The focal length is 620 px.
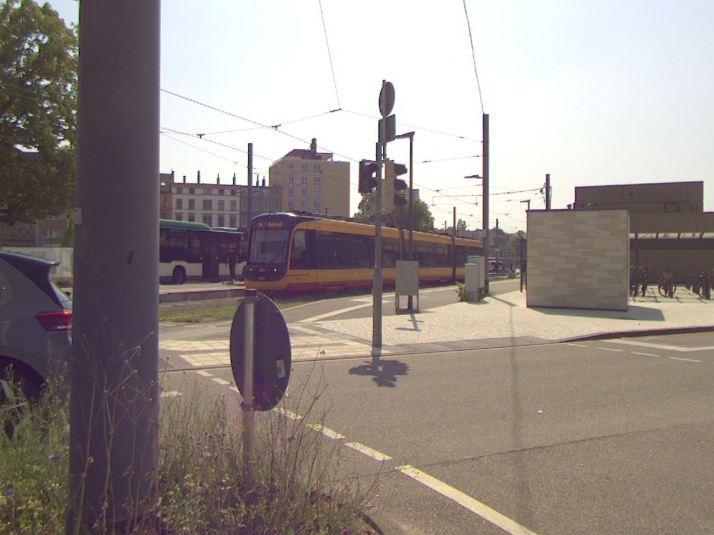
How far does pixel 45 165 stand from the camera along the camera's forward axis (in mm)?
43476

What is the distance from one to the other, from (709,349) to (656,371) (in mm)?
2894

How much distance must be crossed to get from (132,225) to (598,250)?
18.4 meters

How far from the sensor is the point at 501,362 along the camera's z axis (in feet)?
29.9

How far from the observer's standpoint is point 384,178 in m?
10.8

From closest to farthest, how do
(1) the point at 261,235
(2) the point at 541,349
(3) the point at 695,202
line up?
(2) the point at 541,349 → (1) the point at 261,235 → (3) the point at 695,202

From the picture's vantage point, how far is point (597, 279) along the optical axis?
1905 centimetres

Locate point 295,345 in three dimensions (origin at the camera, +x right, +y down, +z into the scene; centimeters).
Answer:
(-105, 126, 1053)

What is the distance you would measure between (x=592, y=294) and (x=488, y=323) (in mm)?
6814

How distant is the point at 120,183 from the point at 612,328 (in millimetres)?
12612

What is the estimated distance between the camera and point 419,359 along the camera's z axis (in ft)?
30.8

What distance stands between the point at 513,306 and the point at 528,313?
1.92 meters

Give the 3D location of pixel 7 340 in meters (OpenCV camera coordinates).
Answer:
(-2.35, 0.47, 3.98)

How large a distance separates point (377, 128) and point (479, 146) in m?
15.3

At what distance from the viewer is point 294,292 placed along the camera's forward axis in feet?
80.4

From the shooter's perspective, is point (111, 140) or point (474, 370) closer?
point (111, 140)

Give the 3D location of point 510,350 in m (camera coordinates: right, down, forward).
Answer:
(2.46, 1.29, 10.53)

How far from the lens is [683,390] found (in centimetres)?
739

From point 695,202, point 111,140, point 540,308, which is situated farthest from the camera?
point 695,202

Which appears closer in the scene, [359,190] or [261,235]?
[359,190]

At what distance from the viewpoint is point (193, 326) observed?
12696 mm

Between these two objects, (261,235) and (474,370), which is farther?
(261,235)

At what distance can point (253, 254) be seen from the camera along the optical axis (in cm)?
2561
